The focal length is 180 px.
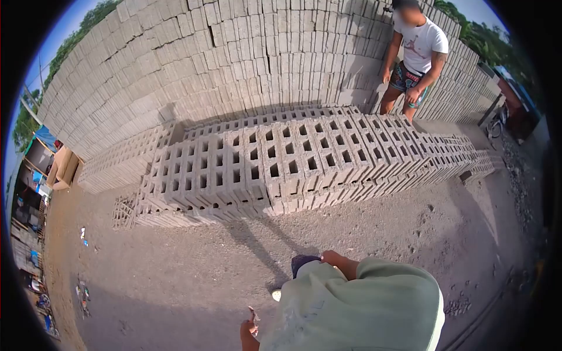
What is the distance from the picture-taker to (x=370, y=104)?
1.72 meters

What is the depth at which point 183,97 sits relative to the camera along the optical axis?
1418mm

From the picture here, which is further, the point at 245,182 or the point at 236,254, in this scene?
the point at 236,254

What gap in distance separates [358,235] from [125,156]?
2.48m

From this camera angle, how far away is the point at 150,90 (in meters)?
1.19

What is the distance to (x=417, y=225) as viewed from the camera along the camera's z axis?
4.304ft

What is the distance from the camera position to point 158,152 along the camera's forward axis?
1.04m

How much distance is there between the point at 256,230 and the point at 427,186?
179.3 cm

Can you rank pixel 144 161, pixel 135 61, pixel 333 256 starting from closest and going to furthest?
pixel 333 256
pixel 135 61
pixel 144 161

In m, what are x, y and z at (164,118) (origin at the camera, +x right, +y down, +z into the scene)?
(-1.248, -0.720, 1.548)

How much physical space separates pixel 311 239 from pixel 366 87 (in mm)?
1601

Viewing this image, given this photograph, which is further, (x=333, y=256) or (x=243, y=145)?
(x=243, y=145)

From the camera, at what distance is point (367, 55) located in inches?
45.82

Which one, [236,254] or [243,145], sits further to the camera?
[236,254]

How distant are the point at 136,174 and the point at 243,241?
57.52 inches

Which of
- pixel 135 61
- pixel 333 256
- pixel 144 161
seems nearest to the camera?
pixel 333 256

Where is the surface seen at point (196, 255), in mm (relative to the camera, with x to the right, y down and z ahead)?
(-729, 614, 1374)

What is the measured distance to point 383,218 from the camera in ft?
4.55

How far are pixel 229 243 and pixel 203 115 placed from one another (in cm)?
131.0

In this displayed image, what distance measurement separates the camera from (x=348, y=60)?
1.25m

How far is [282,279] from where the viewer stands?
1260 millimetres

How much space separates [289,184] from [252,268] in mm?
832

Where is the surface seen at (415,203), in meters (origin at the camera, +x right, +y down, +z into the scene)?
(1.355, 0.174, 1.412)
